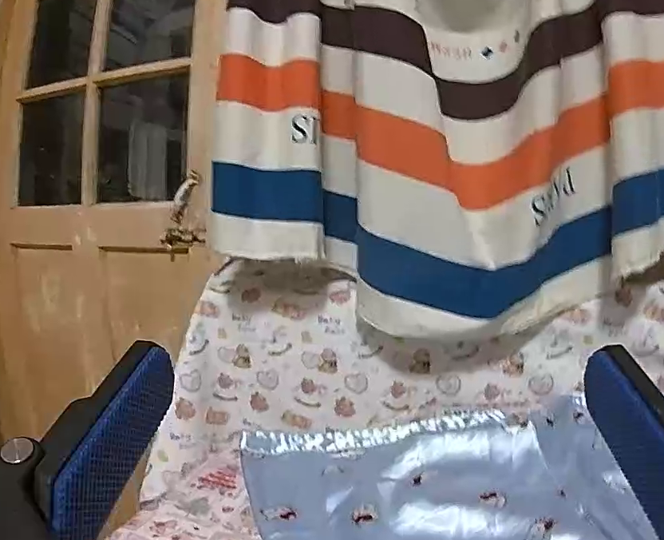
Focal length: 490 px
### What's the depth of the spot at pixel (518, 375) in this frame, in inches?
roughly 24.6in

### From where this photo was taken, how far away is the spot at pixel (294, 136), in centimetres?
roughly 58.5cm

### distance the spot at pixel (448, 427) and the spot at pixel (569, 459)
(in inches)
roughly 5.2in

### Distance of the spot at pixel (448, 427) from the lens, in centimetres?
roughly 48.1cm

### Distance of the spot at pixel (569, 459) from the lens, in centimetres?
roughly 39.1cm

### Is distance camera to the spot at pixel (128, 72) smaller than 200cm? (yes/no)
yes

